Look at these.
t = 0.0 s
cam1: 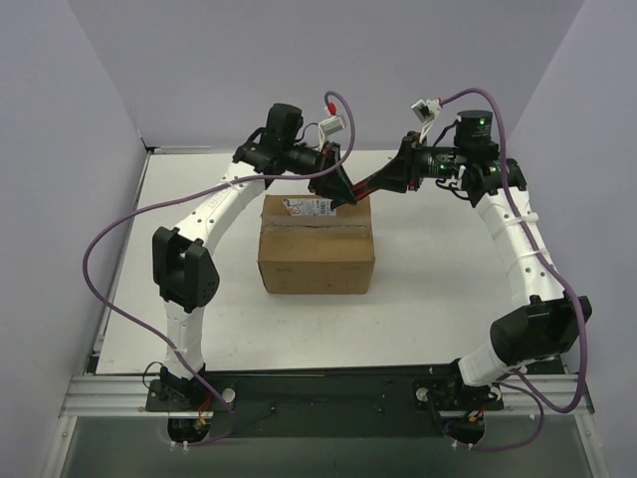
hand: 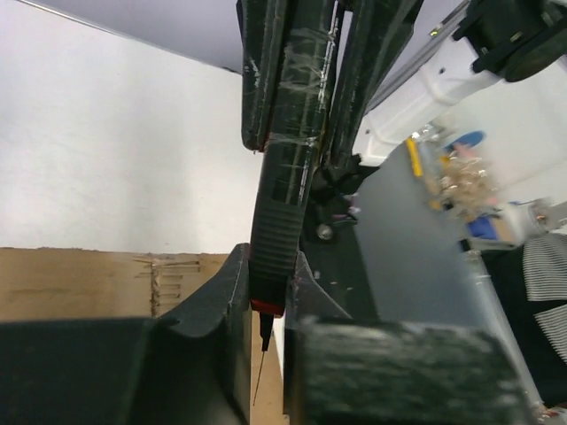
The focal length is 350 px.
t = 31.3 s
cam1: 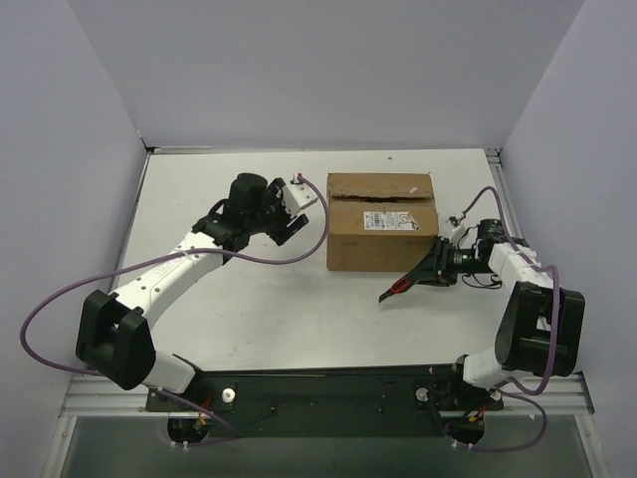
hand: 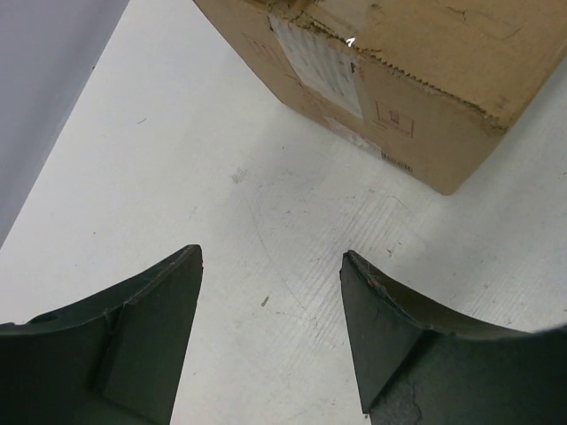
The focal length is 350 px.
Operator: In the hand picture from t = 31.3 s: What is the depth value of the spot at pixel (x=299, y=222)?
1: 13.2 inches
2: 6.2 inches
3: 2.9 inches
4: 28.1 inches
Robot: 1
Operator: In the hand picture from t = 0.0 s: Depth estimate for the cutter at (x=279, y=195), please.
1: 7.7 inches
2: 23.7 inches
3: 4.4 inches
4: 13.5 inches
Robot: 3
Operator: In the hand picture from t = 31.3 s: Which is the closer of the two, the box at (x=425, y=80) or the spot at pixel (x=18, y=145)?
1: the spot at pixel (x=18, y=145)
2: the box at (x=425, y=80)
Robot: 2
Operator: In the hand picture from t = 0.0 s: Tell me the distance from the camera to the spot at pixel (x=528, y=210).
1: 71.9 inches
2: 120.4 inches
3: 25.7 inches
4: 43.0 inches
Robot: 4
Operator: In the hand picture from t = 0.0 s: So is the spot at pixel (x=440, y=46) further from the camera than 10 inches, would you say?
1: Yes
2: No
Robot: 1
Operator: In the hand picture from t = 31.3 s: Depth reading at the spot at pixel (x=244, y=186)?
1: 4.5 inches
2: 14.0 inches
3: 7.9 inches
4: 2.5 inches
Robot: 2
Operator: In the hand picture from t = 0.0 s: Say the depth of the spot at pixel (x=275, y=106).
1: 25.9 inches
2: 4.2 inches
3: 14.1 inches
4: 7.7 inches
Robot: 2
